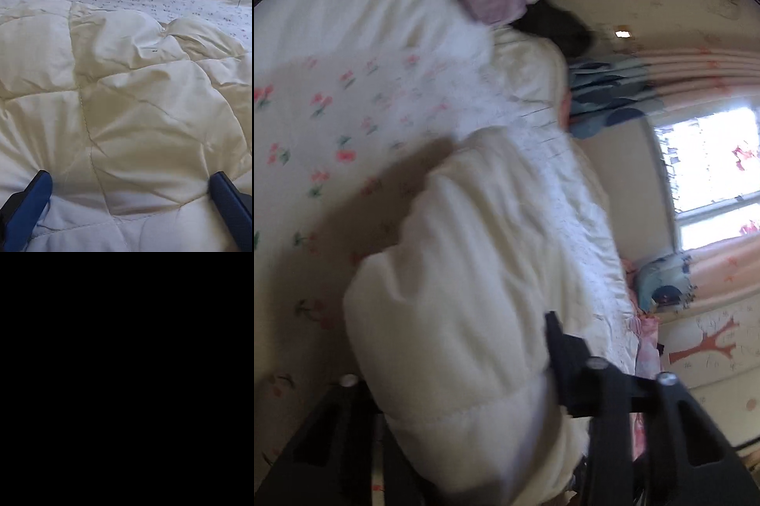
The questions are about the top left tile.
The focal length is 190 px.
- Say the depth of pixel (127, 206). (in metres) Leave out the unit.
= 0.109
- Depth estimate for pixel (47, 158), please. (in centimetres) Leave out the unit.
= 12.2
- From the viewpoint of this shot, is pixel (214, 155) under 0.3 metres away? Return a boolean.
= True
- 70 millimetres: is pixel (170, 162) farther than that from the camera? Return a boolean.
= True
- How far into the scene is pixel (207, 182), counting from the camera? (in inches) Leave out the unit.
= 4.4
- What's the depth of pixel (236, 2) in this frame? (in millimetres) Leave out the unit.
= 456
